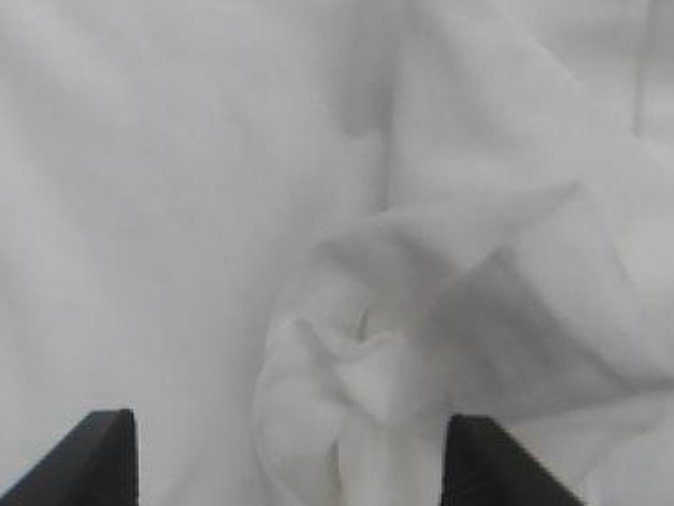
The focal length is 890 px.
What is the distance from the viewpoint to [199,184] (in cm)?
19.4

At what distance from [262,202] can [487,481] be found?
0.104 m

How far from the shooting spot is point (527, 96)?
171mm

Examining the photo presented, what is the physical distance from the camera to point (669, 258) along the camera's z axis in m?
0.172

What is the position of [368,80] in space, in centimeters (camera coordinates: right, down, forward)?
(0.6, -3.5, 17.8)

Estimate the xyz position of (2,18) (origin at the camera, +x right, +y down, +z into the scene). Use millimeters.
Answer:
(-74, -52, 194)

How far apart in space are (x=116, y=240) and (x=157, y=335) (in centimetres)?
2.5

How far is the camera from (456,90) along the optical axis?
0.569 ft

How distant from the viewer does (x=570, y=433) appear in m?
0.184

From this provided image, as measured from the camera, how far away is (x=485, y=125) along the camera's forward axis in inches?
6.82

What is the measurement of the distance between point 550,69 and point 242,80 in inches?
2.42

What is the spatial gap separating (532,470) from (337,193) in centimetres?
9.4

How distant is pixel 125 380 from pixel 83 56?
7.7 centimetres

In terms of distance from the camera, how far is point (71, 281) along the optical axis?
210mm

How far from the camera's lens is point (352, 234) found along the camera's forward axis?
18.1 cm

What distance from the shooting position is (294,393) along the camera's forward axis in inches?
7.82

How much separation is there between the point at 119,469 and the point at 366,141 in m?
0.095

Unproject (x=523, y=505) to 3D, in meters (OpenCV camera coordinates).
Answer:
(0.019, 0.026, 0.095)
